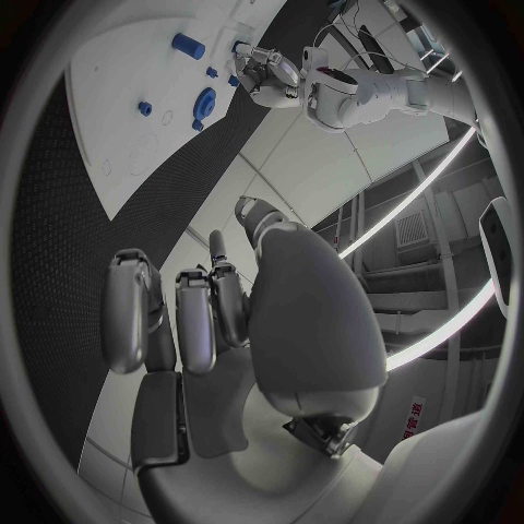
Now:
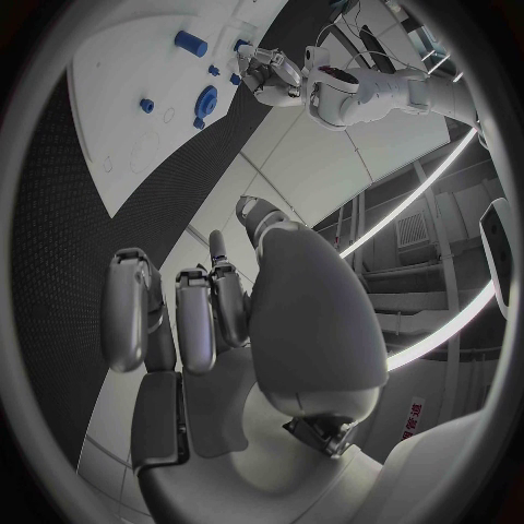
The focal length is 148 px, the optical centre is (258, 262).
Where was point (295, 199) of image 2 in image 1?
[294, 199]
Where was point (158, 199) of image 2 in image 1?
[158, 201]
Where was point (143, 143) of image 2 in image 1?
[142, 146]
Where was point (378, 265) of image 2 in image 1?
[377, 265]
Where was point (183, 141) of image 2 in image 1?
[182, 143]
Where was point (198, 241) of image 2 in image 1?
[197, 242]
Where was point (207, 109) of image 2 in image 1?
[206, 111]
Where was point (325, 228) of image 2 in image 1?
[325, 228]
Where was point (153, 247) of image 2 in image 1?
[153, 248]
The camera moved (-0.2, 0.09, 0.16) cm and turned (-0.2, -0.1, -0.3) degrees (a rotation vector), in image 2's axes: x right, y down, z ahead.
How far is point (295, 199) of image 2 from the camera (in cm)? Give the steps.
Match in image 1: (294, 199)
Lens distortion: too large to triangulate
Depth: about 159.3 cm
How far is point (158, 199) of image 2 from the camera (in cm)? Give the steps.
Match in image 1: (158, 201)
Lens distortion: too large to triangulate
Depth: about 32.9 cm
